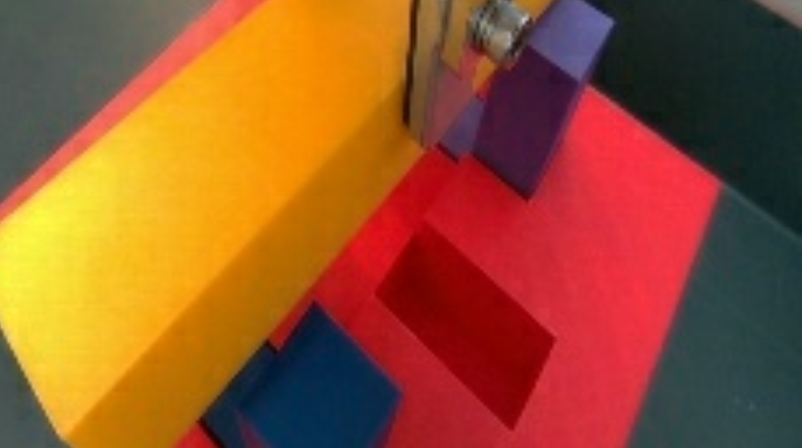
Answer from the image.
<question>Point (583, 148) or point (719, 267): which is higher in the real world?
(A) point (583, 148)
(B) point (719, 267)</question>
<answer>A</answer>
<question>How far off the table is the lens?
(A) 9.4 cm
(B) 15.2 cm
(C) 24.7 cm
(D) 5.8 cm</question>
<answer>C</answer>
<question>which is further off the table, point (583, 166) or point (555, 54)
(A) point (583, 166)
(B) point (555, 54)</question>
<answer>B</answer>
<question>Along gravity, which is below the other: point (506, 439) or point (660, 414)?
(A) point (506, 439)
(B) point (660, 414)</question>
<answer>B</answer>
